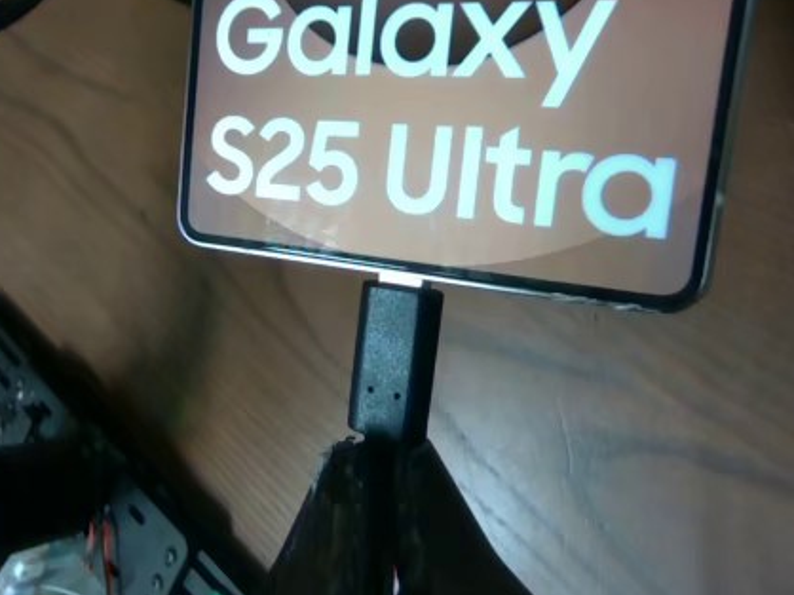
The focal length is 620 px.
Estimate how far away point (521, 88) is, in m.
0.07
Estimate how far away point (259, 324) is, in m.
0.38
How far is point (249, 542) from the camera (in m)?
0.36
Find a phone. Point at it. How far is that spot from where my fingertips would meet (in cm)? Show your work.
Where the fingertips would meet: pixel (361, 491), depth ≈ 9.5 cm
Phone: pixel (454, 107), depth ≈ 7.8 cm
Ahead = object depth - fingertip depth = 7.8 - 9.5 = -1.7 cm
Right of the fingertips ≈ 1.2 cm
Down from the fingertips ≈ -5.5 cm
Distance = √(ahead² + right² + down²) = √((-1.7)² + 1.2² + (-5.5)²) = 5.9 cm
